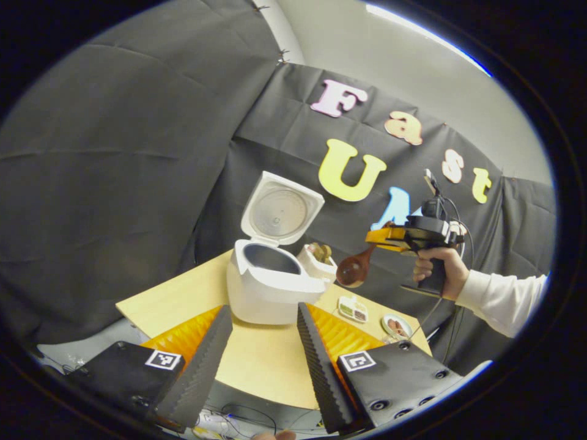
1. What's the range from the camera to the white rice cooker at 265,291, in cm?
42.5 centimetres
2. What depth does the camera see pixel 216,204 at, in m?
1.083 metres
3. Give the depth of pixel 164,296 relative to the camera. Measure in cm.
41.8 centimetres
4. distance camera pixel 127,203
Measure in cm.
54.9 centimetres
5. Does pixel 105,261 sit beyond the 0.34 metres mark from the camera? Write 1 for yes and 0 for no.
1
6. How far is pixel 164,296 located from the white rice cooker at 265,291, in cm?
29.6 centimetres
